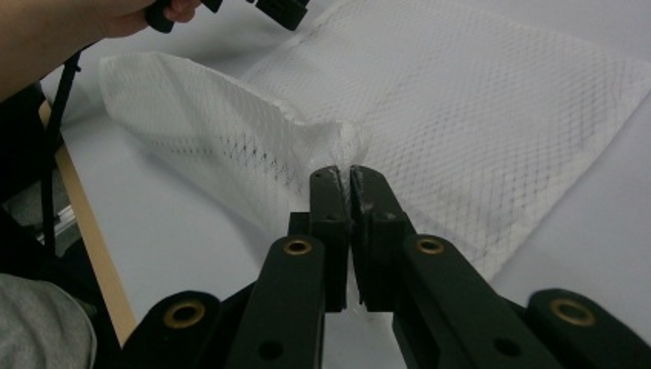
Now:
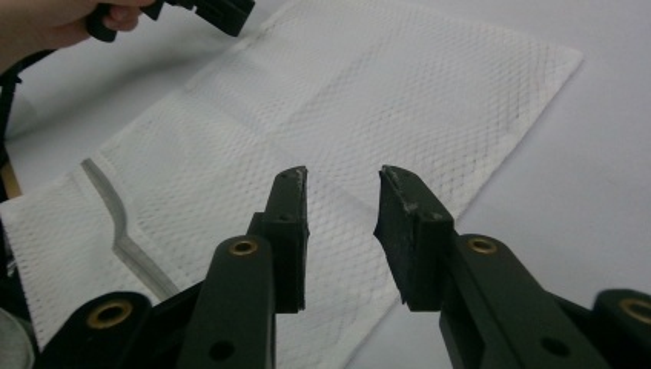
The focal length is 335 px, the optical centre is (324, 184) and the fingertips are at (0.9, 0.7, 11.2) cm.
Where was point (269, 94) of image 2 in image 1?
[324, 95]
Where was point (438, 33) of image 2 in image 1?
[502, 39]
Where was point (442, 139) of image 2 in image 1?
[512, 152]
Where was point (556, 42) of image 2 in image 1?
[633, 55]
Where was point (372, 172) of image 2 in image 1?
[438, 182]
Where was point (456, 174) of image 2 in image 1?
[529, 190]
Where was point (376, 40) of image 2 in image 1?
[436, 44]
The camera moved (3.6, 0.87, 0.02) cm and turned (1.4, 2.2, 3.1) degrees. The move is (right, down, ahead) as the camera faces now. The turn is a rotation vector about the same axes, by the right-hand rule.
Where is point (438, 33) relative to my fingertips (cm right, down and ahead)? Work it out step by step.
In image 1: (502, 39)
Lens distortion: small
Without the rotation = (502, 39) rotated by (-1.4, -2.2, -3.1) degrees = (477, 42)
Disparity in x = 477 − 438 = 39 px
Pixels from centre = 477 − 324 = 153 px
Depth = (focal length × move right − pixels from centre × move ahead) / disparity = (335 × 3.6 − 153 × 0.02) / 39 = (1206 − 3.06) / 39 = 1202.94 / 39 = 30.8 cm
Right of the camera = (x − centre x) × depth / focal length = (438 − 324) × 30.8 / 335 = 10.5 cm
Down from the camera = (y − centre y) × depth / focal length = (33 − 184) × 30.8 / 335 = -13.9 cm
Offset = (right, down, depth) − fingertips = (10.5, -13.9, 30.8) − (0.9, 0.7, 11.2) = (9.6, -14.6, 19.6) cm
Between the fingers? no
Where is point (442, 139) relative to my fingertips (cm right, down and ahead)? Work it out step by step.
In image 1: (512, 152)
Lens distortion: small
Without the rotation = (512, 152) rotated by (-1.4, -2.2, -3.1) degrees = (493, 151)
Disparity in x = 493 − 442 = 51 px
Pixels from centre = 493 − 324 = 169 px
Depth = (focal length × move right − pixels from centre × move ahead) / disparity = (335 × 3.6 − 169 × 0.02) / 51 = (1206 − 3.38) / 51 = 1202.62 / 51 = 23.6 cm
Right of the camera = (x − centre x) × depth / focal length = (442 − 324) × 23.6 / 335 = 8.3 cm
Down from the camera = (y − centre y) × depth / focal length = (139 − 184) × 23.6 / 335 = -3.2 cm
Offset = (right, down, depth) − fingertips = (8.3, -3.2, 23.6) − (0.9, 0.7, 11.2) = (7.4, -3.9, 12.4) cm
Between the fingers? no
